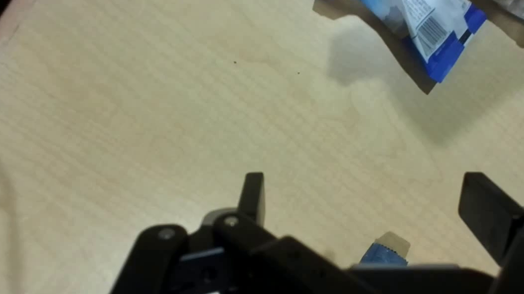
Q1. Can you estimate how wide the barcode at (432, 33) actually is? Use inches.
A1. About 0.8 inches.

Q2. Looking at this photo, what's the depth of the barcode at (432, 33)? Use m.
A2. About 0.280 meters.

